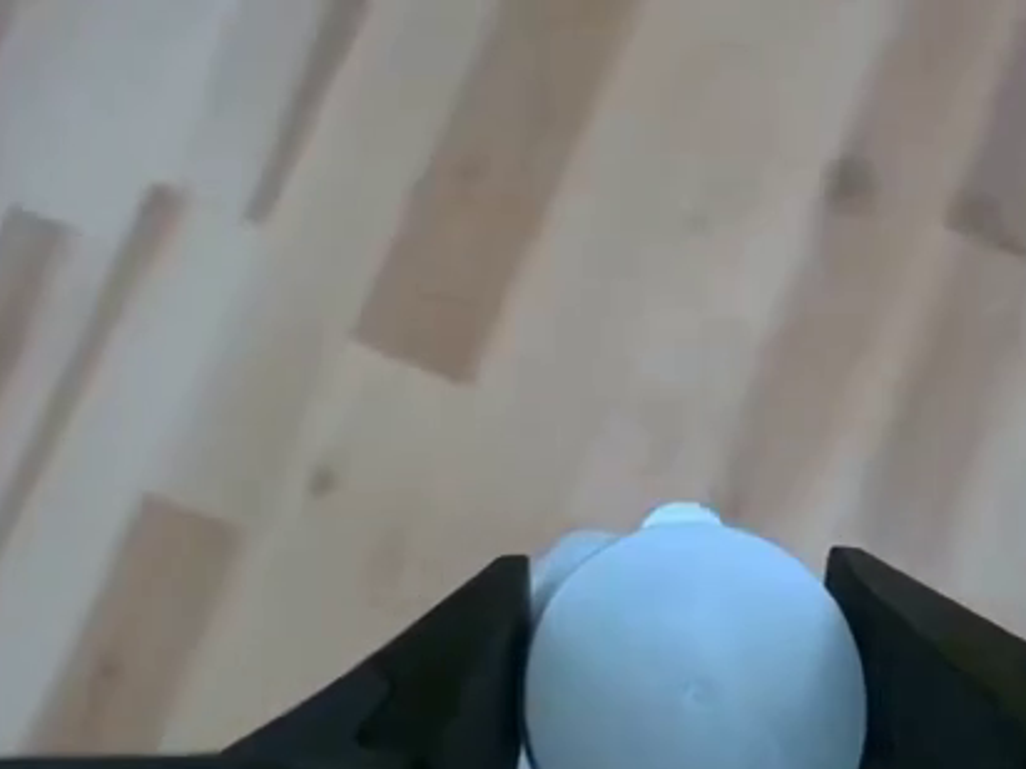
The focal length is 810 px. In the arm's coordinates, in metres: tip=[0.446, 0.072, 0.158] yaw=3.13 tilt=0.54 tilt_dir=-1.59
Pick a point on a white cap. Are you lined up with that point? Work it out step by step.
White cap: pixel (693, 673)
Where the gripper would land: (667, 589)
Error right in the image: about 0.000 m
Error up in the image: about -0.010 m
Image right, in the arm's axes = (cos(yaw), sin(yaw)) = (cos(3.13), sin(3.13)) = (-1.000, 0.012)
Image up, in the arm's axes = (-sin(yaw), cos(yaw)) = (-0.012, -1.000)
Move = error right * image right + error up * image up = 0.000 * (-1.000, 0.012) + (-0.010) * (-0.012, -1.000) = (0.000, 0.010) m
Target = tip + move = (0.446, 0.072) + (0.000, 0.010) = (0.446, 0.082) m
Length of the move = sqrt(0.000^2 + 0.010^2) = 0.010 m
Lined up (within 0.02 m)? 0.010 < 0.02, so yes
